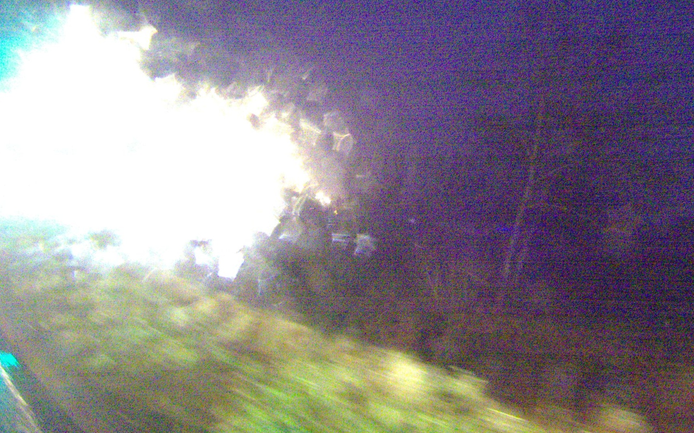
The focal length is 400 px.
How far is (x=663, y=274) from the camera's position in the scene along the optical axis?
65.8 meters

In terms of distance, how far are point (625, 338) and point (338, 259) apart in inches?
695

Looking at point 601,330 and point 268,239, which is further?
point 268,239

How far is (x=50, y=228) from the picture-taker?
10.6 meters

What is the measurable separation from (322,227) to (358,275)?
4.29 metres

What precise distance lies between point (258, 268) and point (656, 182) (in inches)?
734

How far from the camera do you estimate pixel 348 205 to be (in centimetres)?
4016

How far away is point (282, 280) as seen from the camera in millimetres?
19991

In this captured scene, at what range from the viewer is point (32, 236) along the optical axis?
8877 millimetres

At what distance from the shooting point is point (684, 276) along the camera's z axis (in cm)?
6510

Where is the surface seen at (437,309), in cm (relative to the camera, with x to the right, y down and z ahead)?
(513, 509, 2253)

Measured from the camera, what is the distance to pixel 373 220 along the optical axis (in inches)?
1645

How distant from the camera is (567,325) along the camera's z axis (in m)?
21.3

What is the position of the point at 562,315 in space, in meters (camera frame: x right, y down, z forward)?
(13.09, 5.82, 24.18)

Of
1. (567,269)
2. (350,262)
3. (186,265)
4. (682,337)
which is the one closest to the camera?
(186,265)

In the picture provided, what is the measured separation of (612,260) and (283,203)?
67.8ft

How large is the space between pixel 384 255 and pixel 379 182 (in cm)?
4311

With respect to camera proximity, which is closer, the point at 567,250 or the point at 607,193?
the point at 607,193

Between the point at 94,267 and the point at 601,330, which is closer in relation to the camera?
the point at 94,267

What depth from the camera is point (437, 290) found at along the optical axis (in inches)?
916

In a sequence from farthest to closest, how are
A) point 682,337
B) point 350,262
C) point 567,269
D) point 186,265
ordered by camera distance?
1. point 350,262
2. point 567,269
3. point 682,337
4. point 186,265

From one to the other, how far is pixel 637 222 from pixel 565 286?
10.1 m

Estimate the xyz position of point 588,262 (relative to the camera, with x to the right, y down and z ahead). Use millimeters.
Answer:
(15823, 2909, 26027)
